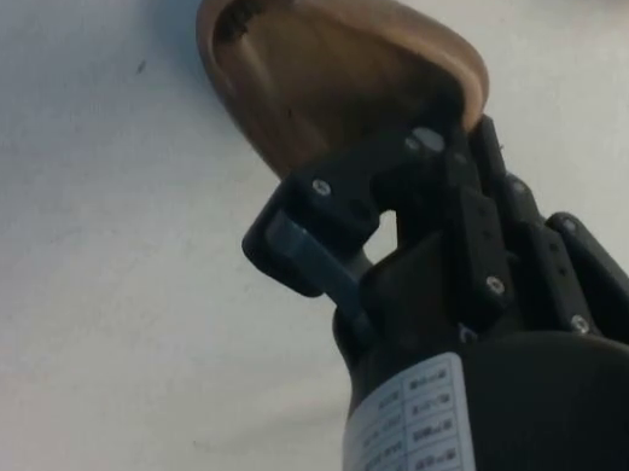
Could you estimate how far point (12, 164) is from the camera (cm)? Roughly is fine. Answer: Somewhere near 27 centimetres.
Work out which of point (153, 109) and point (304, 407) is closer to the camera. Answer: That's point (153, 109).
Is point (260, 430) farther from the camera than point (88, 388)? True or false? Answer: true
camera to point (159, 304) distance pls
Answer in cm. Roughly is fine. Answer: I'd say 35 centimetres.
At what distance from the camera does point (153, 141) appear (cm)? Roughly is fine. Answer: Looks like 28 centimetres.
